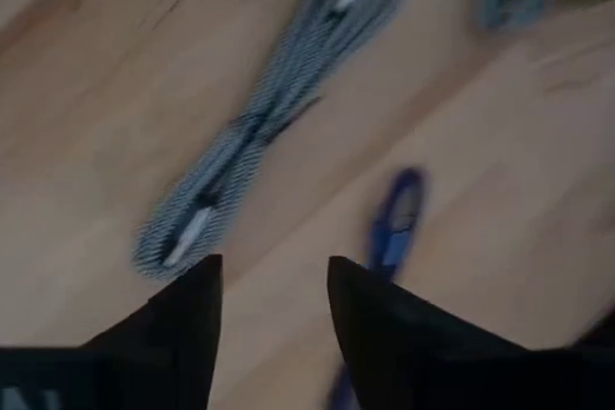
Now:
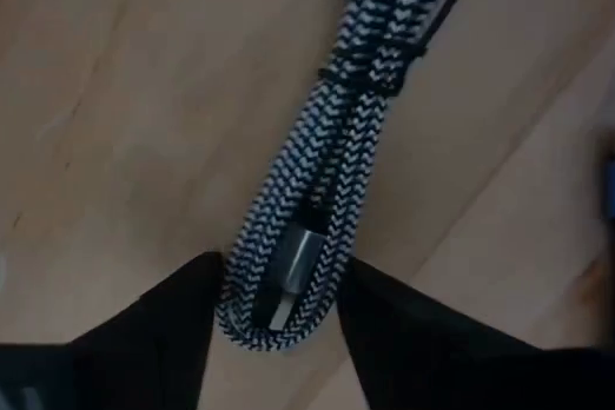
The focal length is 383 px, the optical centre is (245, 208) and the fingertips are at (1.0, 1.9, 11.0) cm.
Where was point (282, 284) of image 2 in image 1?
[180, 238]
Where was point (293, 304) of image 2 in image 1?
[184, 250]
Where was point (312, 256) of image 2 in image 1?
[203, 222]
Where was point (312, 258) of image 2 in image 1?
[203, 223]
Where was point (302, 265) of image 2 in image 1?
[195, 227]
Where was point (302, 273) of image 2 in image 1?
[195, 232]
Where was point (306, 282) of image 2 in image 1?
[196, 237]
